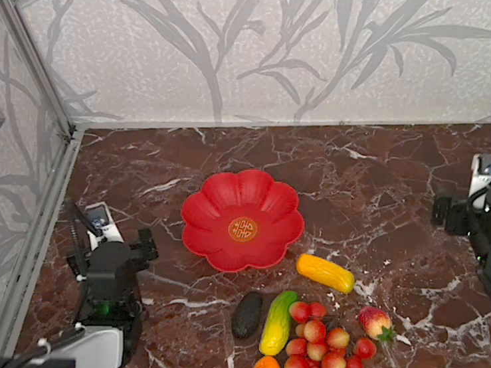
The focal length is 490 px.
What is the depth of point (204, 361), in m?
0.870
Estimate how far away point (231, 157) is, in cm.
118.3
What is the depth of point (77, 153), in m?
1.193
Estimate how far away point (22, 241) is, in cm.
108.1
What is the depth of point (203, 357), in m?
0.875
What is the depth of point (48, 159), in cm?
120.7
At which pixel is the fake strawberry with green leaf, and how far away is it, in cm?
(377, 323), 86.7 cm
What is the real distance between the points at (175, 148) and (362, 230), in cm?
49.6
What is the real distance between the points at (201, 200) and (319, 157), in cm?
30.7
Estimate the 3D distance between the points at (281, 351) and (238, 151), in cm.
50.3
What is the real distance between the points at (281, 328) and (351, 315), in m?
0.147
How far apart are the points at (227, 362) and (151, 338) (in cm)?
15.0
